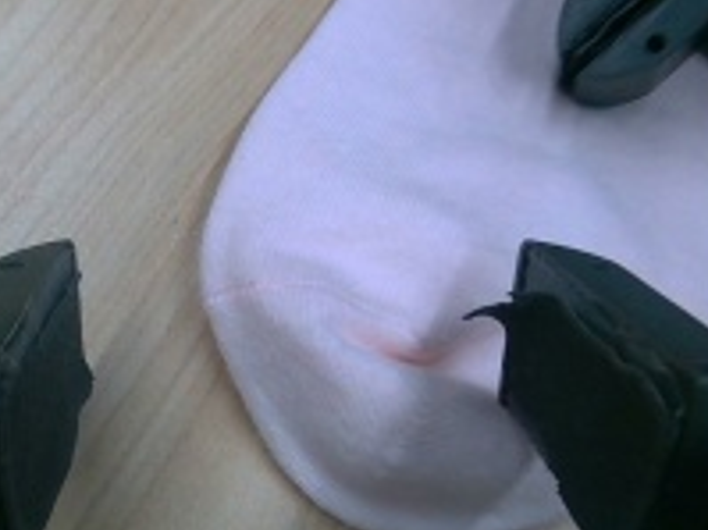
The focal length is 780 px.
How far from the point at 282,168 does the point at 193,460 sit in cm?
4.4

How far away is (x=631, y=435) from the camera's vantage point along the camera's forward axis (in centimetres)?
7.5

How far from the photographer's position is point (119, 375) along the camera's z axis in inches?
4.23

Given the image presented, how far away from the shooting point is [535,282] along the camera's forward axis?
3.83 inches

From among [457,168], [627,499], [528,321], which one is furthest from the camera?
[457,168]

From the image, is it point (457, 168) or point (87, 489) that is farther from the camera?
point (457, 168)

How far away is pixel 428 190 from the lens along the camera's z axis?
0.119 metres

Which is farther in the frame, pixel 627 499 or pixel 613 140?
pixel 613 140

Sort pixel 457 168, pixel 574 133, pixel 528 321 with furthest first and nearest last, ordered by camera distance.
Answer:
pixel 574 133
pixel 457 168
pixel 528 321

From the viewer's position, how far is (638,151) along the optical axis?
156 mm

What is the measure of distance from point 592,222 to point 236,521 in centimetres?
7.3

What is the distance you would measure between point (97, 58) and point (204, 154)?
2.7 centimetres

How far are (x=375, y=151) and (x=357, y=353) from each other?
0.037 metres

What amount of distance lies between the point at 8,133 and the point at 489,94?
0.083 metres

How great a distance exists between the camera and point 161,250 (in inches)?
4.69

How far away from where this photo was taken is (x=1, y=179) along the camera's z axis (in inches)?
4.62

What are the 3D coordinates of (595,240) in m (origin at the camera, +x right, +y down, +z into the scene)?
(0.037, -0.004, 0.128)

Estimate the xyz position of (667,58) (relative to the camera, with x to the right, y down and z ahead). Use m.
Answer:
(0.049, -0.033, 0.134)

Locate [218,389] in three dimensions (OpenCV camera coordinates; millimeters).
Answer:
(-20, 18, 111)

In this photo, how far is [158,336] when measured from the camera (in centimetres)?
11.2

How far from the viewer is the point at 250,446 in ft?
0.353

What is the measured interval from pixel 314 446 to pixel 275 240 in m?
0.029

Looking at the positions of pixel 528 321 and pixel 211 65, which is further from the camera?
pixel 211 65
